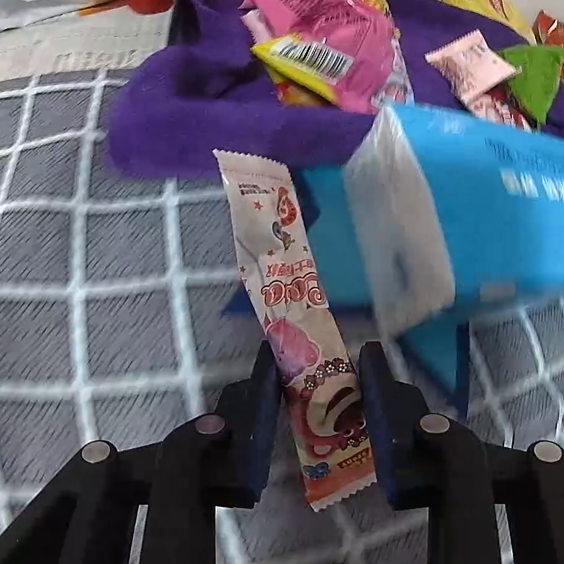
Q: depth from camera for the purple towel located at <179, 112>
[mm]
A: 135
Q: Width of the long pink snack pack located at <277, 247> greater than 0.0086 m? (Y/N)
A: Y
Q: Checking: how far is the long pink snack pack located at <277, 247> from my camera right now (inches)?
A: 4.7
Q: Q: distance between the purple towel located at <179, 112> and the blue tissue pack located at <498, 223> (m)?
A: 0.129
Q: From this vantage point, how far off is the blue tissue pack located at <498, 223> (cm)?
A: 12.5
